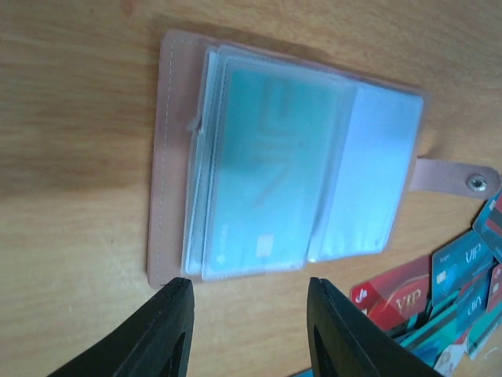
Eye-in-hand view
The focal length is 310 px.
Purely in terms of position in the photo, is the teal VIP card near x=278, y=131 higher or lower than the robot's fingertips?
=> The teal VIP card near x=278, y=131 is higher in the photo.
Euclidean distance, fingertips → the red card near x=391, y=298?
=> From the end effector fingertips to the red card near x=391, y=298 it is 18.0cm.
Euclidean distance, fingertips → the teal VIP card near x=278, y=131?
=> From the end effector fingertips to the teal VIP card near x=278, y=131 it is 6.9cm.
